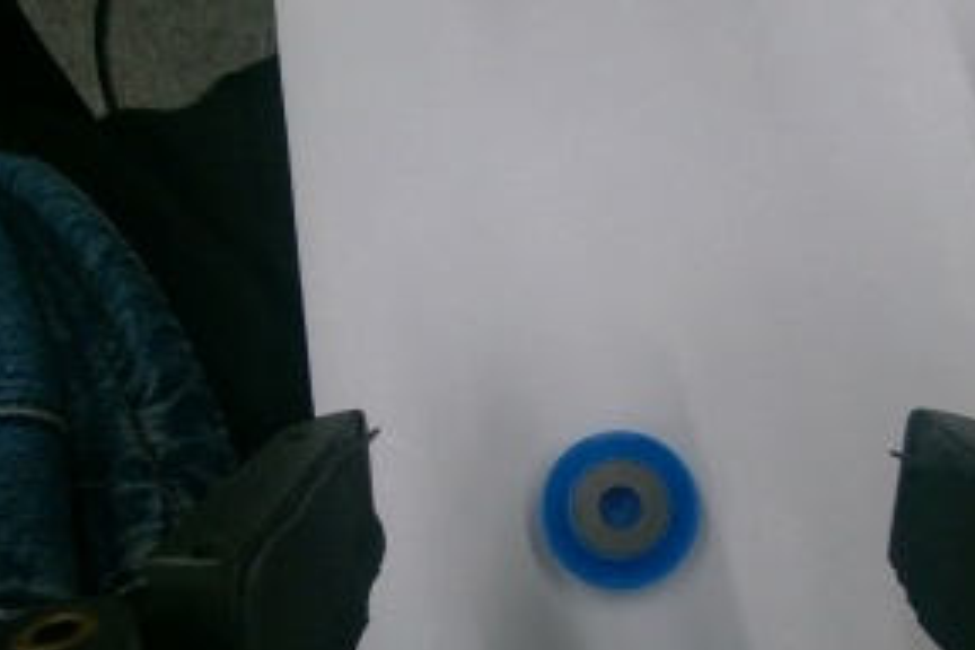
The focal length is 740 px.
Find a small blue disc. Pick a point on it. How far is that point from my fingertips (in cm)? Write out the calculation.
Where the fingertips would meet: pixel (629, 448), depth: about 11.2 cm
Small blue disc: pixel (617, 495), depth: about 14.0 cm
Ahead = object depth - fingertip depth = 14.0 - 11.2 = 2.8 cm
Right of the fingertips: about 0.0 cm
Down from the fingertips: about 1.1 cm
Distance = sqrt(ahead^2 + right^2 + down^2) = sqrt(2.8^2 + 0.0^2 + 1.1^2) = 3.0 cm
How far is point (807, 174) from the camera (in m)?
0.157
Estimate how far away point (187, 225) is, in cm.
23.9
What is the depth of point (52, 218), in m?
0.233
